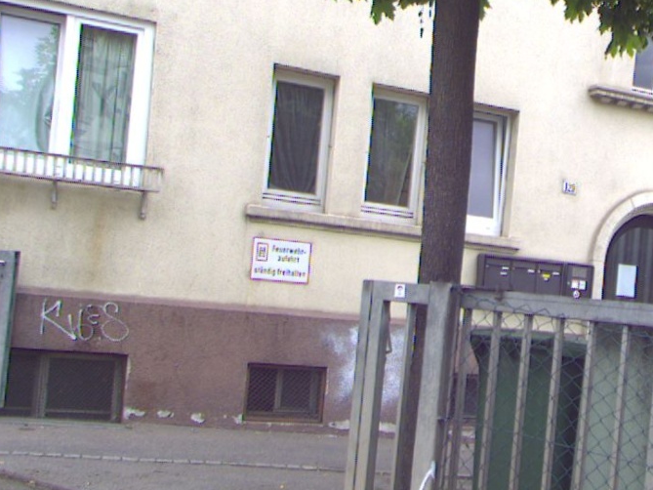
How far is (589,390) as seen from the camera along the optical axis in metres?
3.51

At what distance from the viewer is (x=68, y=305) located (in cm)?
771

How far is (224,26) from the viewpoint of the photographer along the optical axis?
813 cm

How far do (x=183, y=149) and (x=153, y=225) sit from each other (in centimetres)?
63

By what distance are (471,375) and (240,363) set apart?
14.2 ft

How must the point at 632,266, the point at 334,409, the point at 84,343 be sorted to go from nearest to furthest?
the point at 84,343 < the point at 334,409 < the point at 632,266

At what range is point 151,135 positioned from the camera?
797 cm

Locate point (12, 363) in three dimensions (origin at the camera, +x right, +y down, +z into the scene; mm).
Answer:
(-2307, 868, 7732)

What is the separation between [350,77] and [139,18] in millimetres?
1713

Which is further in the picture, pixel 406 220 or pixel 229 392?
pixel 406 220

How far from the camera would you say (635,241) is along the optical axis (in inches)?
419

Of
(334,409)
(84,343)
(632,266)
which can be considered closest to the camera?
(84,343)

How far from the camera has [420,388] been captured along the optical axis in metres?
4.11

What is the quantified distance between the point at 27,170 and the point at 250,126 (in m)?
1.69

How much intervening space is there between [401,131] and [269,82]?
4.54 ft

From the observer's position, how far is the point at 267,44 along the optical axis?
26.9 ft

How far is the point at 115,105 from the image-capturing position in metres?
8.03

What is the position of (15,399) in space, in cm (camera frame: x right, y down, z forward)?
(-233, 116, 787)

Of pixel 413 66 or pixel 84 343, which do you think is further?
pixel 413 66

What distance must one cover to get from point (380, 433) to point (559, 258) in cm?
233

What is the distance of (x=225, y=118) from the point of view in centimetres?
814

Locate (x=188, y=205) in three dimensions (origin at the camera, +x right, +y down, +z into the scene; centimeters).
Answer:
(-105, -30, 802)
